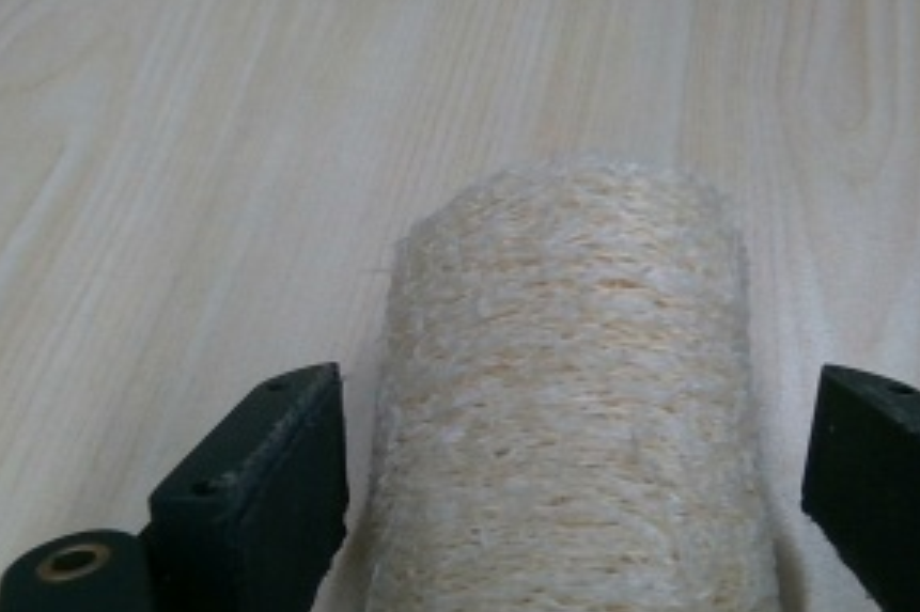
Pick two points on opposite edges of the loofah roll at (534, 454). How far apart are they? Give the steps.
True size ≈ 4.2 cm
Endpoints: (376, 456), (754, 452)
Size in pixels = sqrt((754 - 376)^2 + (456 - 452)^2) = 378 px
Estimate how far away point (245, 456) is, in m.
0.069
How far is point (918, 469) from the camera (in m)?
0.074
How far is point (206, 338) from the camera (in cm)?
12.5
